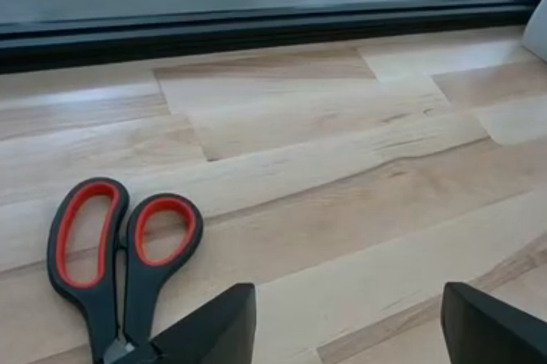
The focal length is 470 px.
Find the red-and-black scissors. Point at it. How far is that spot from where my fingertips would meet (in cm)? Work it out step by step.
Where the fingertips would meet: pixel (353, 299), depth ≈ 11.0 cm
Red-and-black scissors: pixel (91, 294), depth ≈ 22.2 cm
Forward = object depth - fingertip depth = 22.2 - 11.0 = 11.2 cm
Right of the fingertips ≈ -11.5 cm
Down from the fingertips ≈ 1.7 cm
Distance = √(forward² + right² + down²) = √(11.2² + (-11.5)² + 1.7²) = 16.1 cm
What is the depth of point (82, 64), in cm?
30.6
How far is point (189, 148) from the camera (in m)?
0.29
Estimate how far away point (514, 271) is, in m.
0.32
